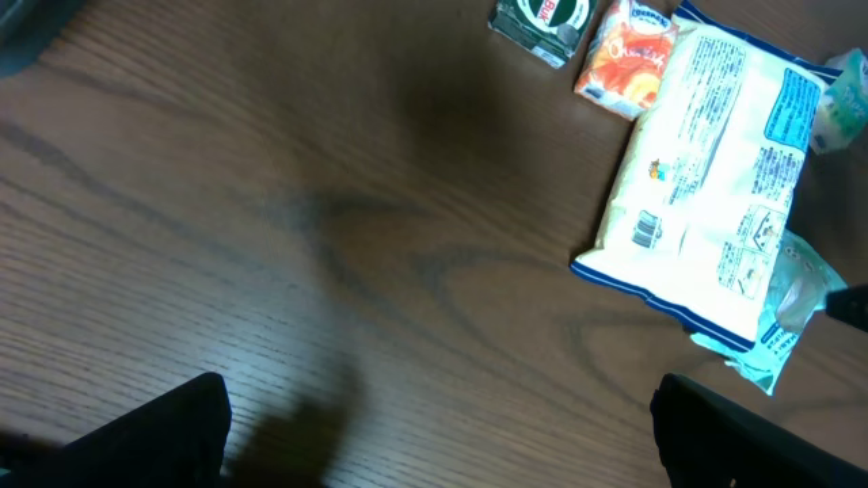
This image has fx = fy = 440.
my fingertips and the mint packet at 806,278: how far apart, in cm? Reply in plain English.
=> Around 36.5 cm, I'd say.
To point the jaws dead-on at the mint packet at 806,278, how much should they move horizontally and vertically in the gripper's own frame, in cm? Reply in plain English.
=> You'd move 27.9 cm right and 9.6 cm down.
